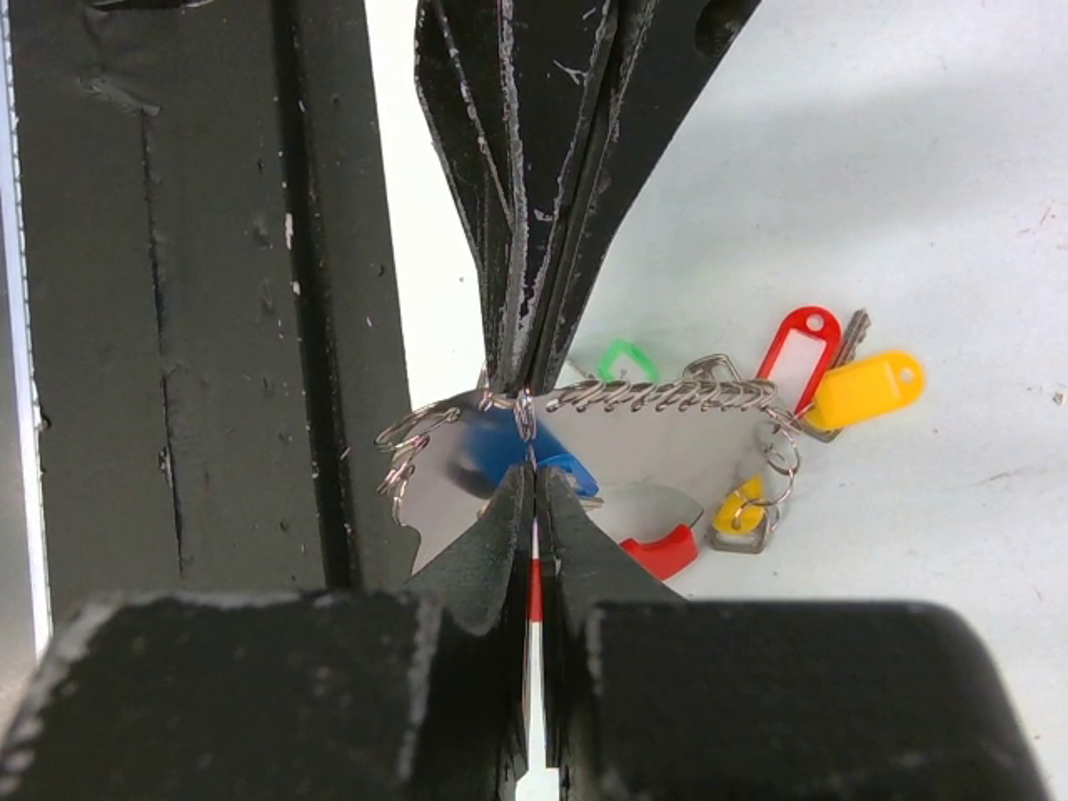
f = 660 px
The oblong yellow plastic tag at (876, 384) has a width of 0.022 metres.
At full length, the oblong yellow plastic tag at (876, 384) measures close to 0.044 metres.
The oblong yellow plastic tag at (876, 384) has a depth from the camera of 0.248 metres.
